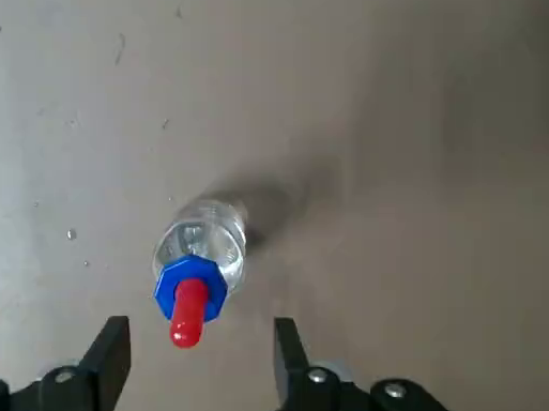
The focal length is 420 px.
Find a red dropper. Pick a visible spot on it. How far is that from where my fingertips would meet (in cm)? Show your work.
Where the fingertips would meet: at (203, 334), depth ≈ 15.6 cm
Red dropper: at (193, 289), depth ≈ 19.8 cm
Ahead = object depth - fingertip depth = 19.8 - 15.6 = 4.2 cm
Right of the fingertips ≈ -0.7 cm
Down from the fingertips ≈ -0.7 cm
Distance = sqrt(ahead^2 + right^2 + down^2) = sqrt(4.2^2 + (-0.7)^2 + (-0.7)^2) = 4.3 cm
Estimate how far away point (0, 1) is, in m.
0.282
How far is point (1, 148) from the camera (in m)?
0.302
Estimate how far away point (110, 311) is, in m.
0.326
